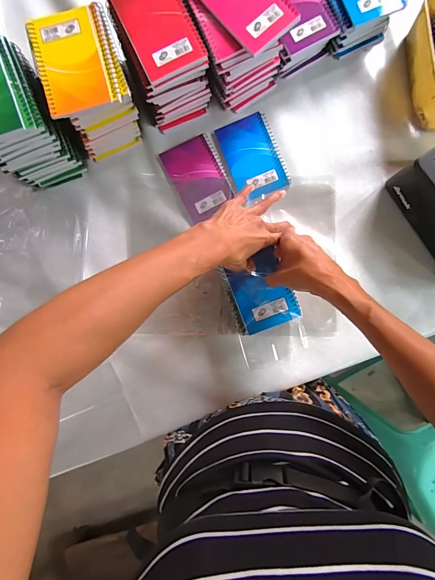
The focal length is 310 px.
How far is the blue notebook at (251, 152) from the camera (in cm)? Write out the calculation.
Edges: (234, 121), (266, 196)
Physical size ≈ 13.3 cm
Apparent size = √((266 - 234)² + (196 - 121)²) = 82 px
Distance = focal length × physical size / apparent size = 310 × 13.3 / 82 = 50.3 cm
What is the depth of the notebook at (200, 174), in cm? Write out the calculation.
Edges: (178, 145), (212, 216)
Physical size ≈ 12.9 cm
Apparent size = √((212 - 178)² + (216 - 145)²) = 79 px
Distance = focal length × physical size / apparent size = 310 × 12.9 / 79 = 50.6 cm
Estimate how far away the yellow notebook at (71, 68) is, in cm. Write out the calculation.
Edges: (71, 9), (98, 111)
Physical size ≈ 13.8 cm
Apparent size = √((98 - 71)² + (111 - 9)²) = 106 px
Distance = focal length × physical size / apparent size = 310 × 13.8 / 106 = 40.4 cm
